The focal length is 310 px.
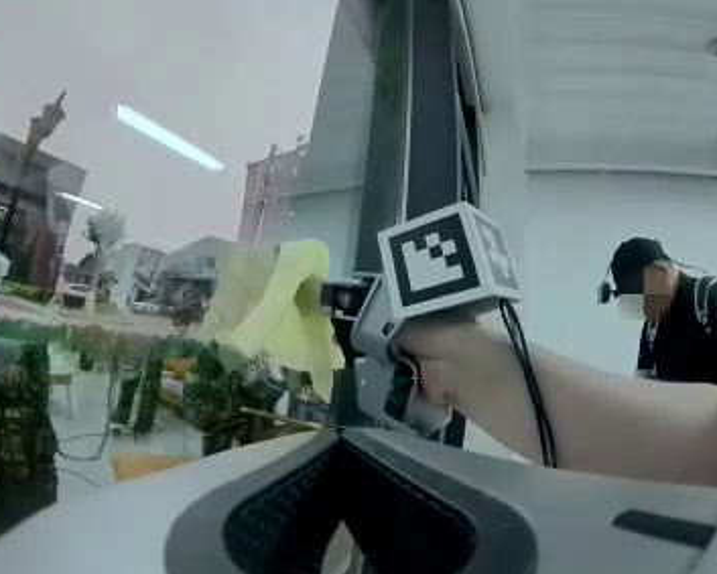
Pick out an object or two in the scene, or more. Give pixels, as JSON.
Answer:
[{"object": "glass", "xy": [66, 15]}]

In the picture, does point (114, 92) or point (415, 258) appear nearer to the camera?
point (415, 258)

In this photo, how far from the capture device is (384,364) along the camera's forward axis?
0.728 ft

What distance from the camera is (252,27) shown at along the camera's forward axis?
18.18 inches

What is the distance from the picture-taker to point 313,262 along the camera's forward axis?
29.0cm

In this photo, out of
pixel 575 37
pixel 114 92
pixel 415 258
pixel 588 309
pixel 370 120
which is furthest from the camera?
pixel 588 309

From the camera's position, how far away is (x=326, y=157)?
0.657 meters

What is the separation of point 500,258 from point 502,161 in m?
1.642

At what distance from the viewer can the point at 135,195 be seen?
0.336m

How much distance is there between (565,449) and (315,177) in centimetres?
63.1

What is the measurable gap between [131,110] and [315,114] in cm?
41.3

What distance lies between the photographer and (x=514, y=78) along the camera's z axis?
4.591 feet

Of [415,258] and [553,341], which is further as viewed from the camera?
[553,341]

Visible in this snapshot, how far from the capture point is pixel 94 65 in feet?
0.842

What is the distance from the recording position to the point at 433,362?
0.218 metres

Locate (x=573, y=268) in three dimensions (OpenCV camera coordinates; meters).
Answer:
(1.731, -0.141, 2.217)

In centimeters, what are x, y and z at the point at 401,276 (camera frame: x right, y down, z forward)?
(2.9, -0.7, 20.4)

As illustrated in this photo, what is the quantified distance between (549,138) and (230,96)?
257.8 centimetres
